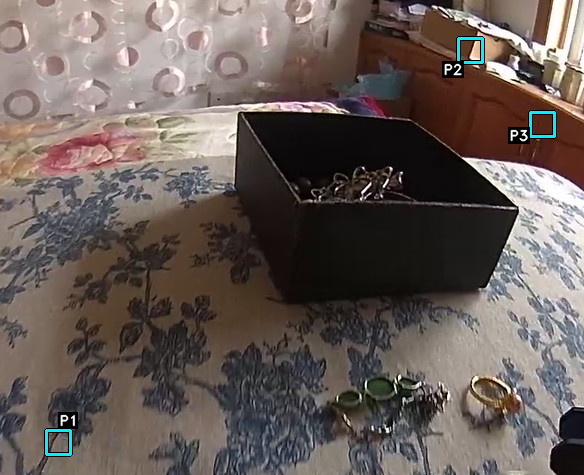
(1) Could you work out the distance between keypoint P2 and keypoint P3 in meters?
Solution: 0.45
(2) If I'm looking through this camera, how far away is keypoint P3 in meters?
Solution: 1.39
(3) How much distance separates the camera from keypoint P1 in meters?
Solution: 0.14
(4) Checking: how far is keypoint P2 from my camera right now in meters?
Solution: 1.65
